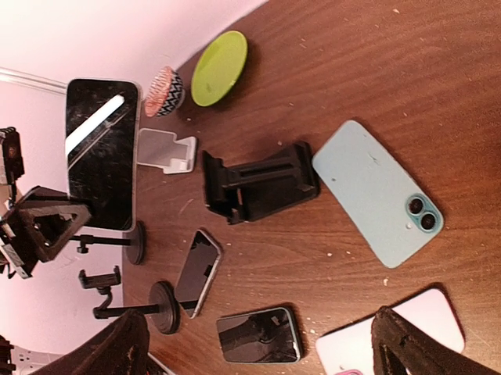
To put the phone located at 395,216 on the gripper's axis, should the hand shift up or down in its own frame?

down

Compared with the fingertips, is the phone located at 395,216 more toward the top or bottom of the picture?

top

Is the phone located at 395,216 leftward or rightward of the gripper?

right

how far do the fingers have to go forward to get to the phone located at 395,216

124 mm

